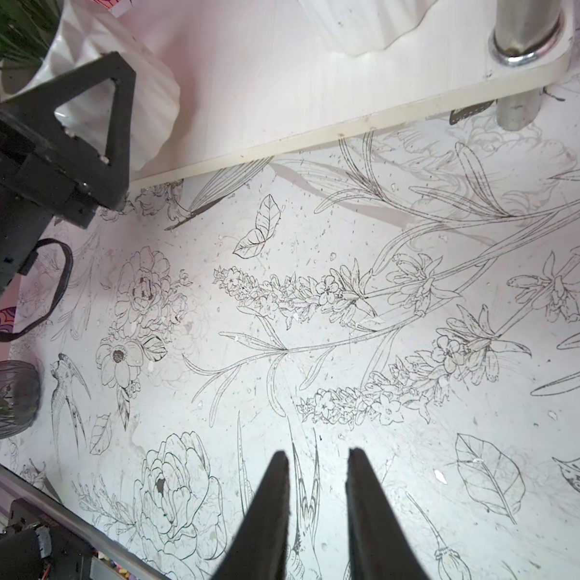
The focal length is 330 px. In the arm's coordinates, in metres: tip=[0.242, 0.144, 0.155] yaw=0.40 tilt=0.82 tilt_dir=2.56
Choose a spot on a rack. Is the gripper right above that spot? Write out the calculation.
Rack: pixel (287, 91)
Where the gripper would land: (428, 404)
Offset right in the image ≈ -0.071 m
Offset up in the image ≈ 0.202 m
Image right, in the arm's axes = (cos(yaw), sin(yaw)) = (cos(0.40), sin(0.40)) = (0.921, 0.389)
Image up, in the arm's axes = (-sin(yaw), cos(yaw)) = (-0.389, 0.921)
Move = offset right * image right + offset up * image up = -0.071 * (0.921, 0.389) + 0.202 * (-0.389, 0.921) = (-0.144, 0.158) m
Target = tip + move = (0.242, 0.144) + (-0.144, 0.158) = (0.098, 0.302) m
Distance to move = sqrt((-0.144)^2 + 0.158^2) = 0.214 m
Lined up (within 0.02 m)? 0.214 >= 0.02, so no
